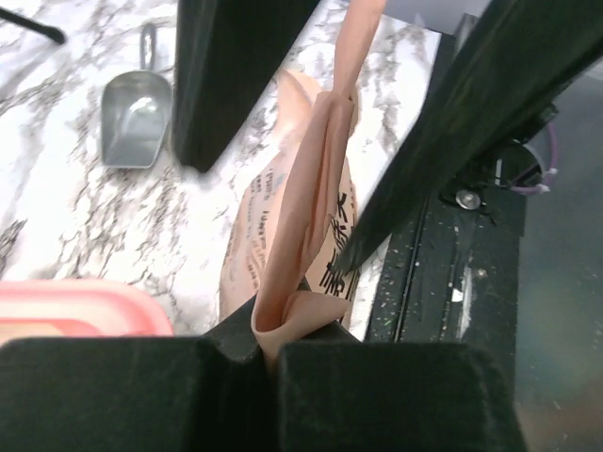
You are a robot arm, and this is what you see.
80 cm — is point (523, 392) closer than that to the camera? Format: JSON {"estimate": true}
Find the difference in distance from the camera, point (413, 115) versus point (446, 281). Report lengths in centimetres. Format: JSON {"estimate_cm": 11.4}
Does point (151, 213) fall at a range of less than 100 cm from the camera? Format: JSON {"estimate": true}
Depth to point (459, 240), please. Report lengths in centimetres. Format: JSON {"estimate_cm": 44.3}
What's the as-the-crow-flies distance from point (151, 213) to point (46, 282), in centimetres? Format: JSON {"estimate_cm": 14.3}
farther from camera: point (46, 282) or point (188, 316)? Format: JSON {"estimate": "point (188, 316)"}
